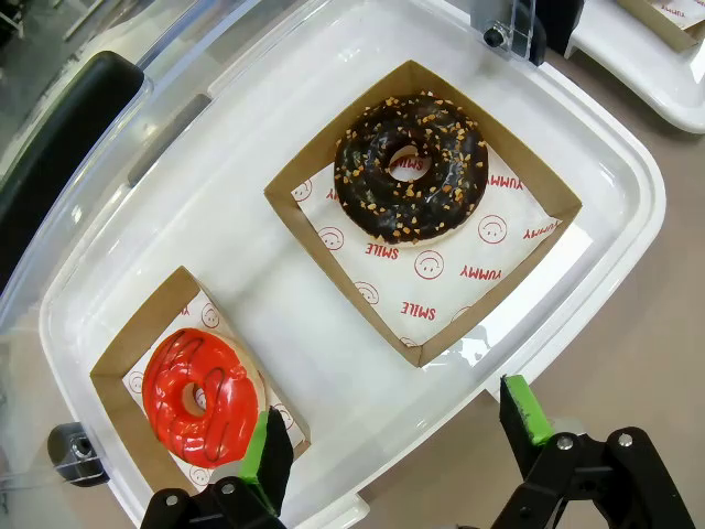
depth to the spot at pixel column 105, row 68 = 67 millimeters
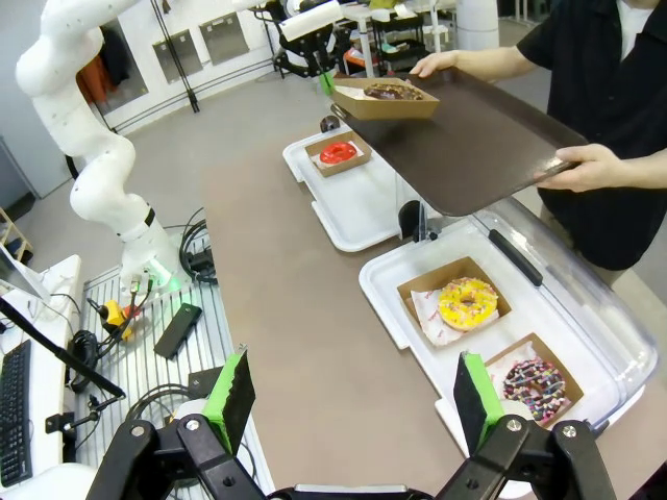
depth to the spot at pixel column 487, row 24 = 2797 millimeters
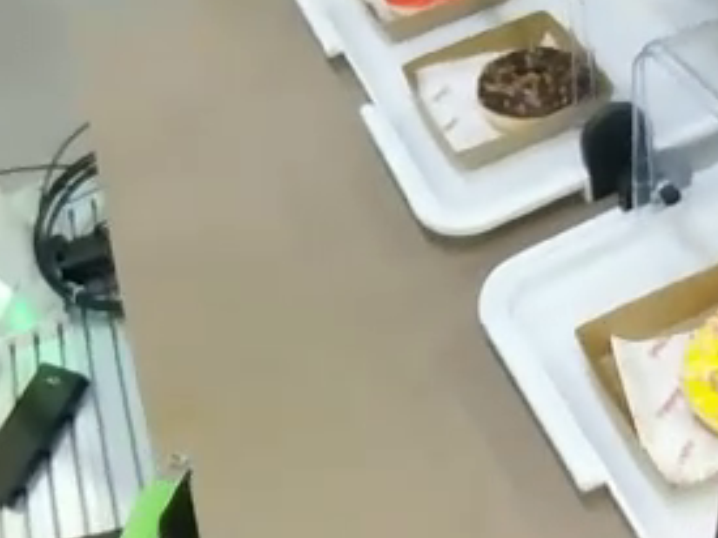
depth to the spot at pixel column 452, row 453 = 595 millimeters
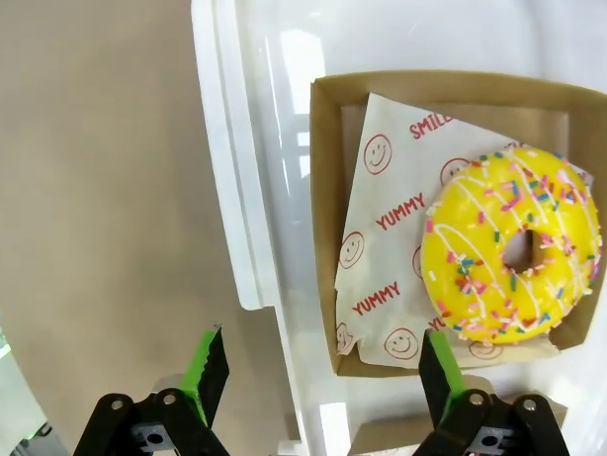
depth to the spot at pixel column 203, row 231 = 183 millimeters
